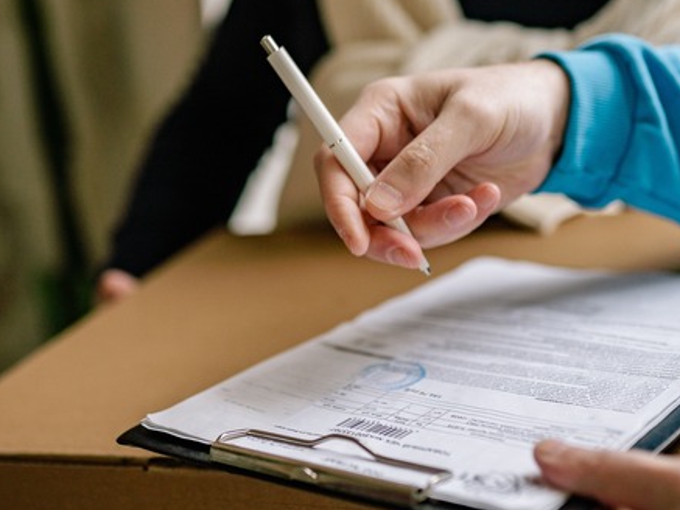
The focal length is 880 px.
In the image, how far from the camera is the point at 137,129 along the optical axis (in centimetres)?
145

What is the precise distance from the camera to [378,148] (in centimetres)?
50

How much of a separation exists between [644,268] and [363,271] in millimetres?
192

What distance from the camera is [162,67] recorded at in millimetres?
1423

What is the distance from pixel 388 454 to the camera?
33cm

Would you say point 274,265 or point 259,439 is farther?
point 274,265

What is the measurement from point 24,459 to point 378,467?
0.19 m

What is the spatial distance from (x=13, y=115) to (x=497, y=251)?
3.36ft

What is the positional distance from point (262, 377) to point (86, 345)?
171 millimetres

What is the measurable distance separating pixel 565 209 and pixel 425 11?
0.78ft

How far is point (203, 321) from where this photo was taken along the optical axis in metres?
0.57

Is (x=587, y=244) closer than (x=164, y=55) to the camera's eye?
Yes

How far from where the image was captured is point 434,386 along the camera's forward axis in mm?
399

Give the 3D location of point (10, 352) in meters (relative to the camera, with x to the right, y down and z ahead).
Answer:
(-0.57, 0.17, 1.53)

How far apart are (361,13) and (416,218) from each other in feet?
1.31

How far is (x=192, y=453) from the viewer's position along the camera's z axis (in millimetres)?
373

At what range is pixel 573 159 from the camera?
1.72 ft

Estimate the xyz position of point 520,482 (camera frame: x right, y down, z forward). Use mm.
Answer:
(63, 80, 304)

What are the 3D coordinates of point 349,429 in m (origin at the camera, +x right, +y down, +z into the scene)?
(0.00, 0.07, 0.36)

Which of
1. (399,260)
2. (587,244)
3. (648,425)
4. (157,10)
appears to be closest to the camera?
(648,425)

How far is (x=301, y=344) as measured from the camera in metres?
0.50

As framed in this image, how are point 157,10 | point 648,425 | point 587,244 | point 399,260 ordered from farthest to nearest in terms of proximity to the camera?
1. point 157,10
2. point 587,244
3. point 399,260
4. point 648,425

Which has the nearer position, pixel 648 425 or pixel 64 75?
pixel 648 425
